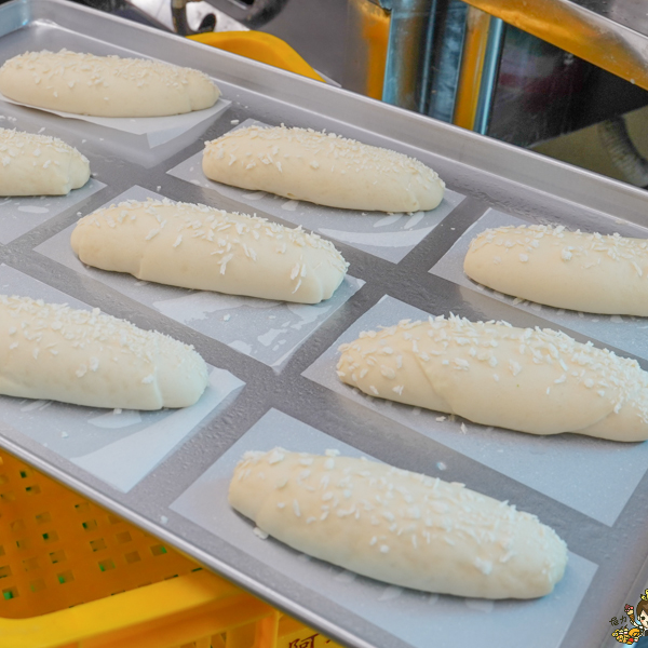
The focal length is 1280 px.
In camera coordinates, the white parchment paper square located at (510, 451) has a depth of 24 inches.
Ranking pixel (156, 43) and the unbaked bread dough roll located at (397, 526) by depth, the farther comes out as pixel (156, 43).
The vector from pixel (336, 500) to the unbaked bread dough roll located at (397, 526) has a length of 1 inch.
